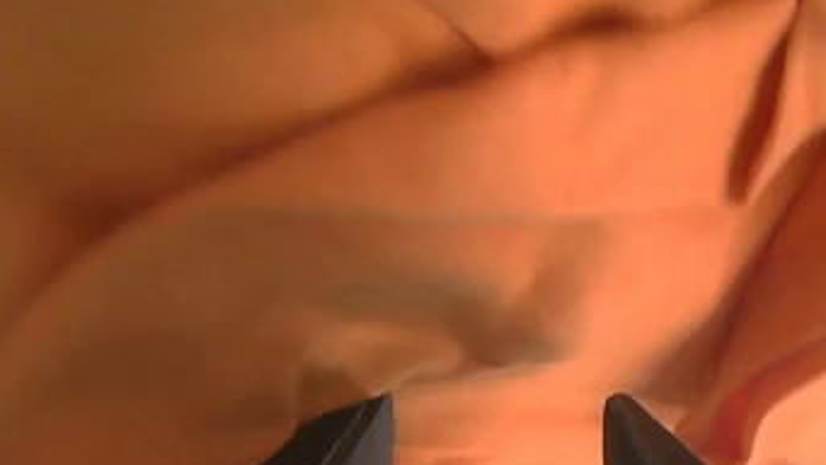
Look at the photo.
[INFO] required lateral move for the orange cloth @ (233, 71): Left.
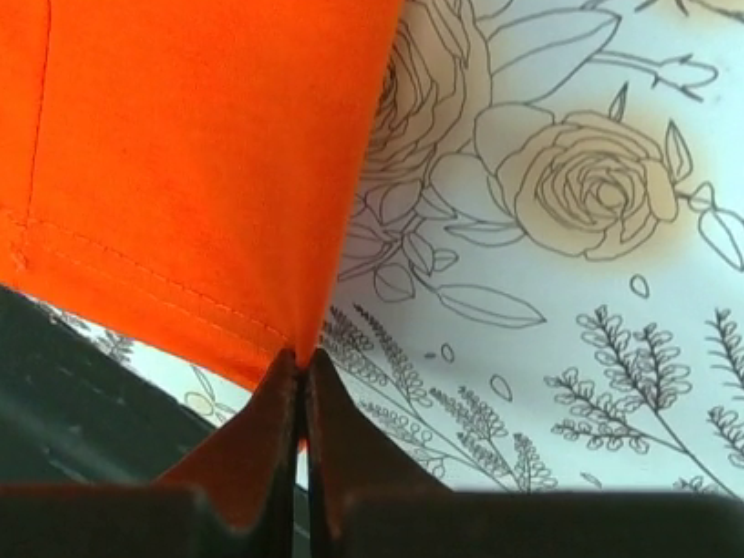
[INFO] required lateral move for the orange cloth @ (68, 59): Left.
